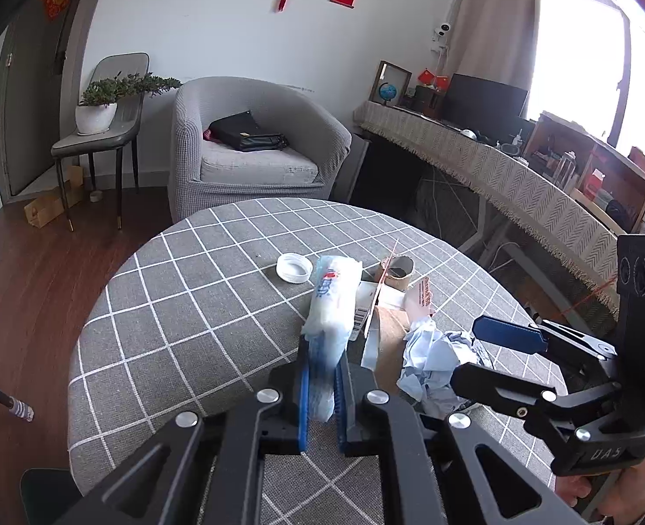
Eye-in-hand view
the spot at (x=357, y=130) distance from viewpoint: 61.6 in
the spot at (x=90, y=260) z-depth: 30.8 in
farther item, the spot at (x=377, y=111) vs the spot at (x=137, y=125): the spot at (x=377, y=111)
